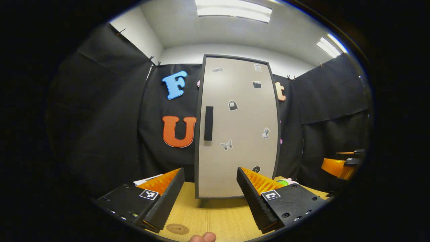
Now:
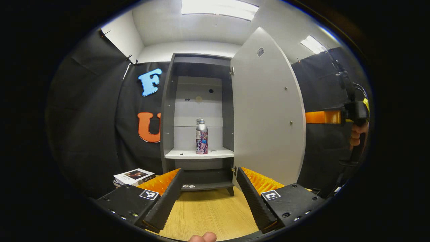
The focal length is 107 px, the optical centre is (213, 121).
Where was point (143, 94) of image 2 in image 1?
[169, 97]
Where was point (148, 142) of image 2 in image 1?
[173, 147]
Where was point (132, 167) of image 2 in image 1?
[154, 172]
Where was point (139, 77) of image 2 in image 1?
[164, 79]
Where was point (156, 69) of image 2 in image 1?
[180, 71]
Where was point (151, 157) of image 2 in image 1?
[176, 162]
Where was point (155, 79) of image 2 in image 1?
[181, 82]
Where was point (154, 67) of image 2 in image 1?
[178, 69]
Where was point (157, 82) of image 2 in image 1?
[183, 84]
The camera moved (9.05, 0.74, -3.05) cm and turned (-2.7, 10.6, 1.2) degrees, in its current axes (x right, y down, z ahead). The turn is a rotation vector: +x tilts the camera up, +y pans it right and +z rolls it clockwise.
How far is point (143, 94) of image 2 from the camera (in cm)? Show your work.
In image 1: (169, 97)
Lens distortion: too large to triangulate
Depth by eye ≈ 85.2 cm
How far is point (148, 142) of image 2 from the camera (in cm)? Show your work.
In image 1: (173, 147)
Lens distortion: too large to triangulate
Depth by eye ≈ 77.0 cm
